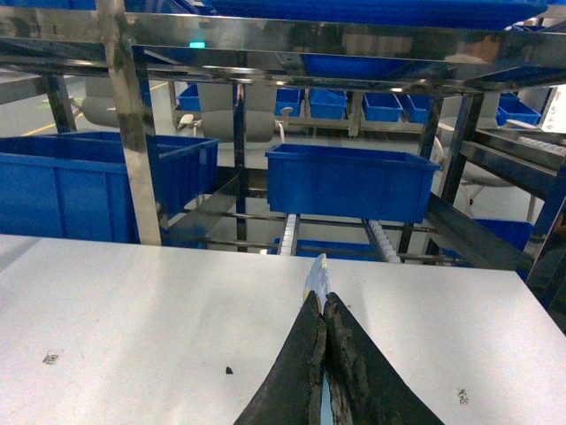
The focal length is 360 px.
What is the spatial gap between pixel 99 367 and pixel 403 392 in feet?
1.412

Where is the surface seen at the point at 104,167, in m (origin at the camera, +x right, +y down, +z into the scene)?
(-0.330, -0.092, 0.632)

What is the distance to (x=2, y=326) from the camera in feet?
1.457

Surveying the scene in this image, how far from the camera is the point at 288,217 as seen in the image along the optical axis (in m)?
0.992

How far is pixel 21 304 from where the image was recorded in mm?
480

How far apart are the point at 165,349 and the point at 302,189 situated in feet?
2.131

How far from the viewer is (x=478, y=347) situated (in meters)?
0.443

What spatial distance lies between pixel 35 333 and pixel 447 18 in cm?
64.5

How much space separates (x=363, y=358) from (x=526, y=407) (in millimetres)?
419

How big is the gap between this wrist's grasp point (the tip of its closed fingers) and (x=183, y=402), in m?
0.334

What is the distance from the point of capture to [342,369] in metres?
0.073

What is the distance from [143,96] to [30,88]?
91.9 centimetres

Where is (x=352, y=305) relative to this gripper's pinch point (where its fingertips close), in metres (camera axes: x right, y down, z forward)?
(0.083, 0.100, 0.401)

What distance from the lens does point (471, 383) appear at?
0.394 meters

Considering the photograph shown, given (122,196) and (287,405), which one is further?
(122,196)

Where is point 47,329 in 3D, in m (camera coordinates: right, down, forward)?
(-0.304, 0.140, 0.442)

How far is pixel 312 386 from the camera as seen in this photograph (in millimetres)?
66

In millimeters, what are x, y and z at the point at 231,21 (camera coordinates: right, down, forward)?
(-69, -243, 431)

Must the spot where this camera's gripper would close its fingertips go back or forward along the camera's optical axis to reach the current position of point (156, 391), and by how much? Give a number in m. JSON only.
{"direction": "forward", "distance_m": 0.273}

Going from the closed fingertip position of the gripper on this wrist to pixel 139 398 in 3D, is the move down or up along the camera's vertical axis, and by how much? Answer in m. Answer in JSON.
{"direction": "down", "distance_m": 0.166}

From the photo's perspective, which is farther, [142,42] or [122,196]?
[122,196]

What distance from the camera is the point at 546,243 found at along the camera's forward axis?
570mm

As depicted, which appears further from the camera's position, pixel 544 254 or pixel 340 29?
pixel 544 254

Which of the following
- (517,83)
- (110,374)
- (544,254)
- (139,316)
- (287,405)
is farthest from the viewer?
(517,83)

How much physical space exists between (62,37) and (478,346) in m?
0.672

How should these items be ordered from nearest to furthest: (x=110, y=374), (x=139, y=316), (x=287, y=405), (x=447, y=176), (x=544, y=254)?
(x=287, y=405)
(x=110, y=374)
(x=139, y=316)
(x=544, y=254)
(x=447, y=176)

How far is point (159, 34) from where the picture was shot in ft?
1.470
